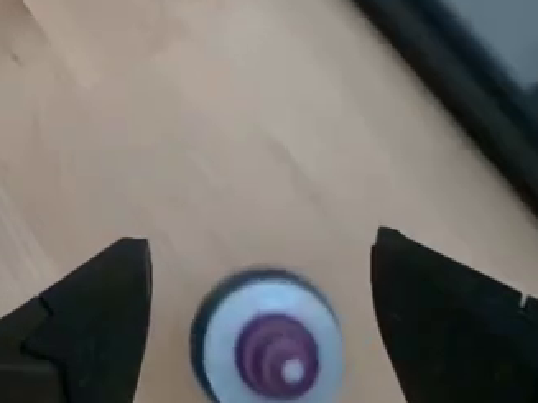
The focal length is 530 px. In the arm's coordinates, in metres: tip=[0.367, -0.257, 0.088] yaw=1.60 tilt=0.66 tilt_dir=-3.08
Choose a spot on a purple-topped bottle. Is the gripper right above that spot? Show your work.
Purple-topped bottle: at (269, 351)
Spot straight below the gripper: (246, 280)
Error right in the picture ≈ 0.000 m
Error up in the picture ≈ -0.020 m
Picture right, in the arm's axes = (cos(yaw), sin(yaw)) = (cos(1.60), sin(1.60)) = (-0.029, 1.000)
Picture up, in the arm's axes = (-sin(yaw), cos(yaw)) = (-1.000, -0.029)
Move = error right * picture right + error up * picture up = 0.000 * (-0.029, 1.000) + (-0.020) * (-1.000, -0.029) = (0.020, 0.001) m
Target = tip + move = (0.367, -0.257) + (0.020, 0.001) = (0.387, -0.256) m
Length of the move = sqrt(0.020^2 + 0.001^2) = 0.02002 m
Lined up (within 0.02 m)? 0.02002 >= 0.02, so no
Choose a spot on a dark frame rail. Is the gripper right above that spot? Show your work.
Dark frame rail: at (454, 74)
Spot straight below the gripper: (246, 280)
Error right in the picture ≈ 0.079 m
Error up in the picture ≈ 0.075 m
Picture right, in the arm's axes = (cos(yaw), sin(yaw)) = (cos(1.60), sin(1.60)) = (-0.029, 1.000)
Picture up, in the arm's axes = (-sin(yaw), cos(yaw)) = (-1.000, -0.029)
Move = error right * picture right + error up * picture up = 0.079 * (-0.029, 1.000) + 0.075 * (-1.000, -0.029) = (-0.077, 0.077) m
Target = tip + move = (0.367, -0.257) + (-0.077, 0.077) = (0.290, -0.180) m
Length of the move = sqrt((-0.077)^2 + 0.077^2) = 0.109 m
Lined up (within 0.02 m)? 0.109 >= 0.02, so no
